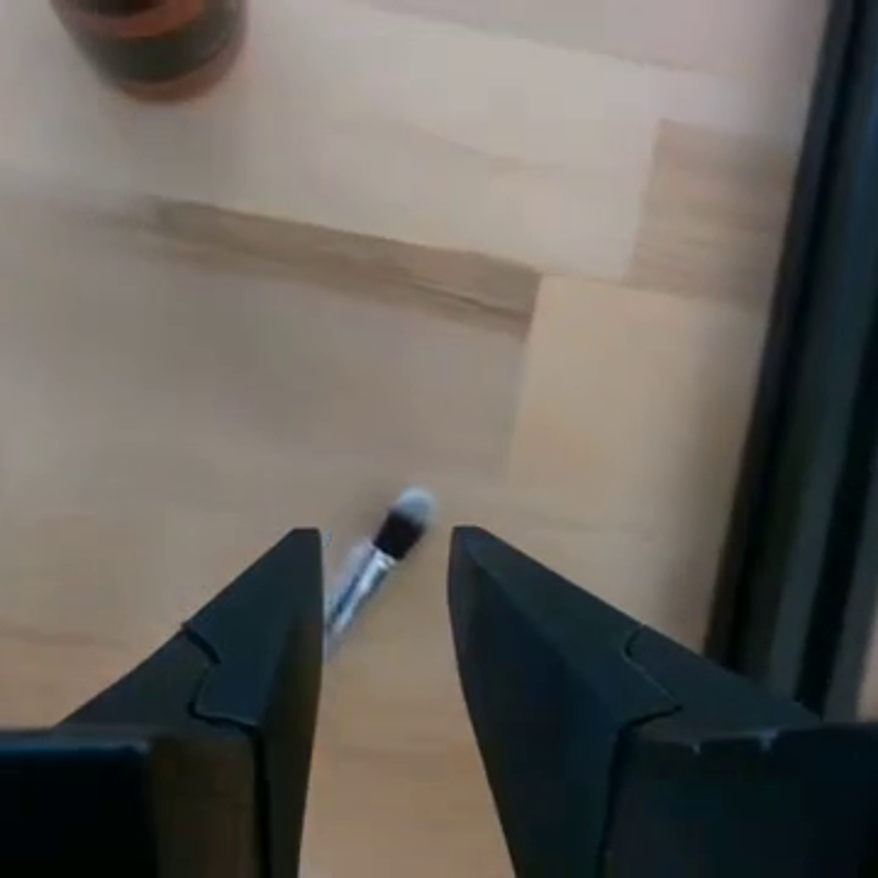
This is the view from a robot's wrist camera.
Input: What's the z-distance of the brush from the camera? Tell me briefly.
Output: 157 mm, roughly.
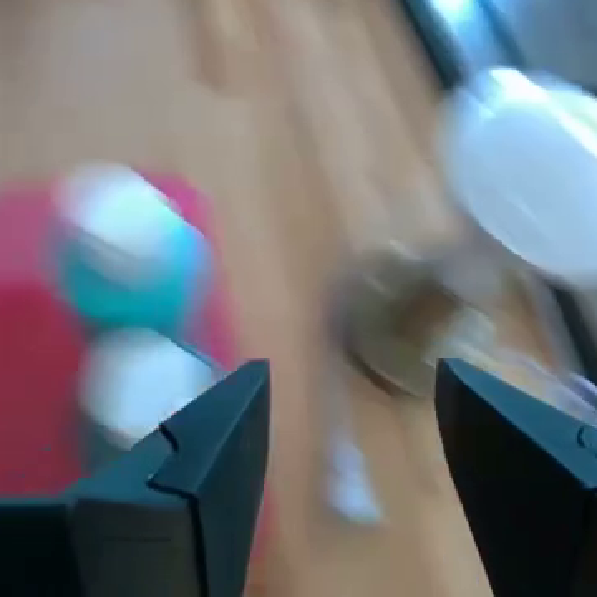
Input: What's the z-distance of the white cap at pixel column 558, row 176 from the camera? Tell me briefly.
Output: 202 mm, roughly.
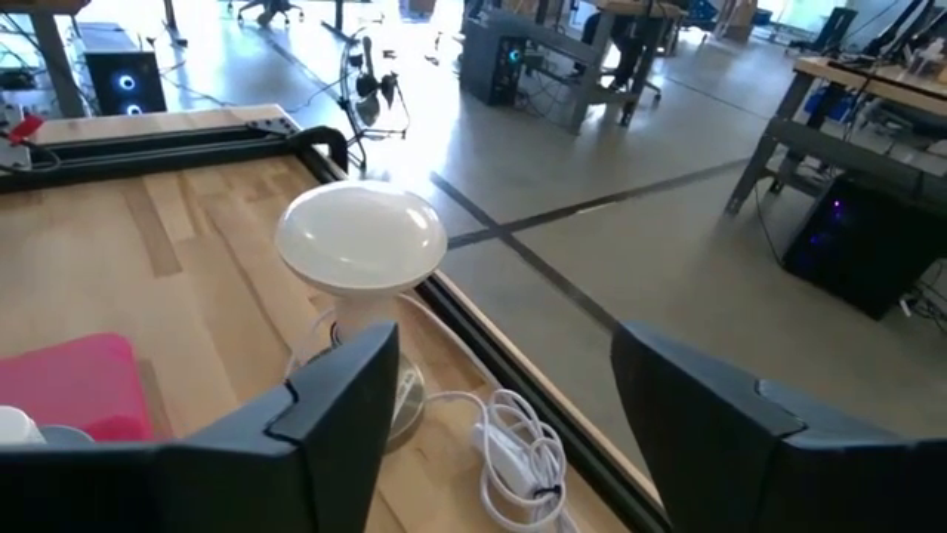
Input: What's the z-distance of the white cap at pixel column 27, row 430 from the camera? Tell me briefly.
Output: 152 mm, roughly.
